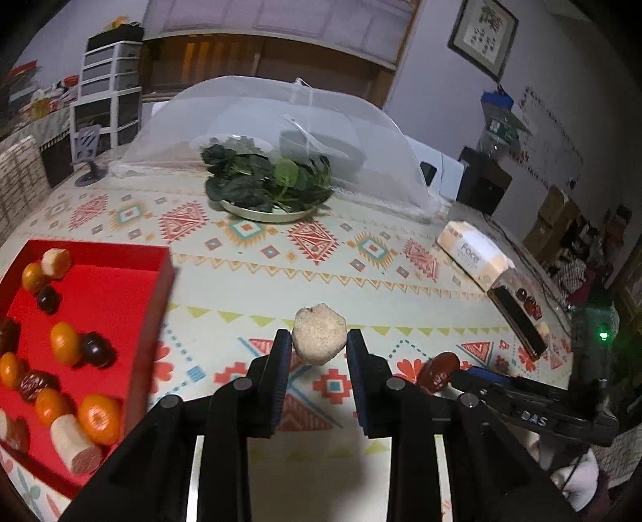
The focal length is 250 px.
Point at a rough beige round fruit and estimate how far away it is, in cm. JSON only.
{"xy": [319, 333], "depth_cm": 11.7}
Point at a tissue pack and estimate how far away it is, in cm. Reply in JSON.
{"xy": [474, 257], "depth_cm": 37.1}
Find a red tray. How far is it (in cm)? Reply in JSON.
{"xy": [120, 289], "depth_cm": 18.8}
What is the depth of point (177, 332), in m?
0.185
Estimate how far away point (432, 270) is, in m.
0.367
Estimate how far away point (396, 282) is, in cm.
31.7
